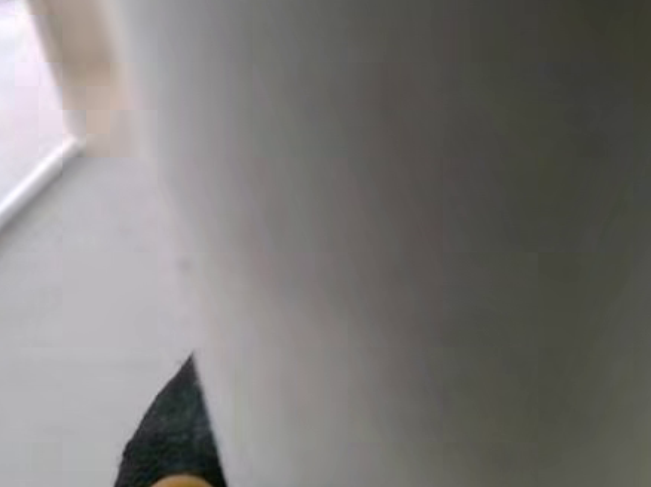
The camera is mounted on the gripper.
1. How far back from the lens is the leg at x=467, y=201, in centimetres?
4.9 cm
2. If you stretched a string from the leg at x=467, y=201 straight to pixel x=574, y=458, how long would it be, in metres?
0.030 m
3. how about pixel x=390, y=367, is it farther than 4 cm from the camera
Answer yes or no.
Yes
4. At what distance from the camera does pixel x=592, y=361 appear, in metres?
0.054 m
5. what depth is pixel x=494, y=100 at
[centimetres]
4.6 cm
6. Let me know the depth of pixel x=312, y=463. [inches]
2.5 in
